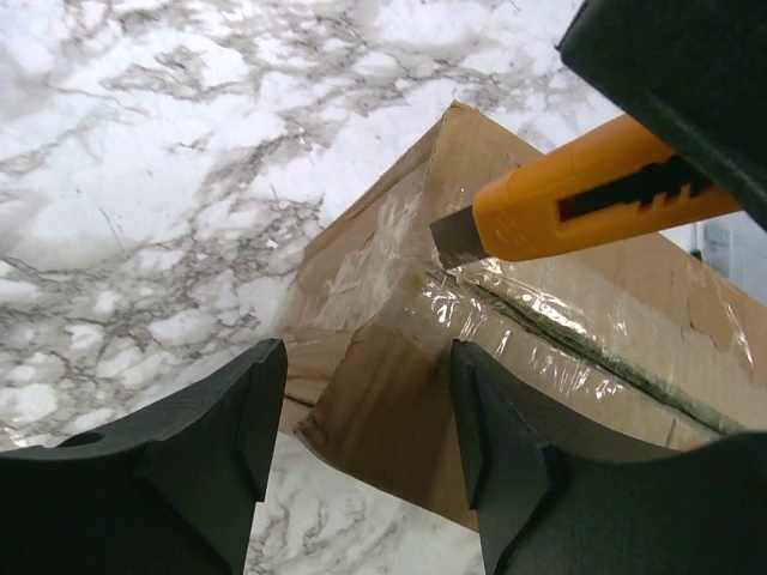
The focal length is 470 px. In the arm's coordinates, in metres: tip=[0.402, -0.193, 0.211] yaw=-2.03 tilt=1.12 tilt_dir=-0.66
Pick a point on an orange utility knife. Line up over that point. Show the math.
Orange utility knife: pixel (575, 198)
Spot straight below the gripper: (366, 352)
Gap right in the image ≈ 0.018 m
Gap up in the image ≈ 0.026 m
Image right, in the arm's axes = (cos(yaw), sin(yaw)) = (cos(-2.03), sin(-2.03)) = (-0.443, -0.896)
Image up, in the arm's axes = (-sin(yaw), cos(yaw)) = (0.896, -0.443)
Move = gap right × image right + gap up × image up = 0.018 × (-0.443, -0.896) + 0.026 × (0.896, -0.443) = (0.015, -0.028) m
New position = tip + move = (0.402, -0.193) + (0.015, -0.028) = (0.417, -0.221) m
Distance to move = √(0.015² + (-0.028)²) = 0.032 m
Lined up before the move (within 0.02 m)? 0.032 ≥ 0.02, so no
